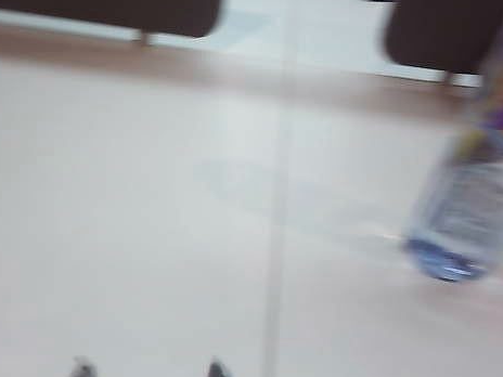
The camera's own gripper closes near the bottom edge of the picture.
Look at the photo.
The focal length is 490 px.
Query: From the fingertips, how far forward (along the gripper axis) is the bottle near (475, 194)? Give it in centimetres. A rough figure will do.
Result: 21 centimetres
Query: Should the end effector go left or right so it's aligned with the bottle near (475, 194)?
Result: right
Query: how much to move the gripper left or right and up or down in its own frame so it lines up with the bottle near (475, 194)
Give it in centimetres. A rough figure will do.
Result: 19 centimetres to the right, 10 centimetres down
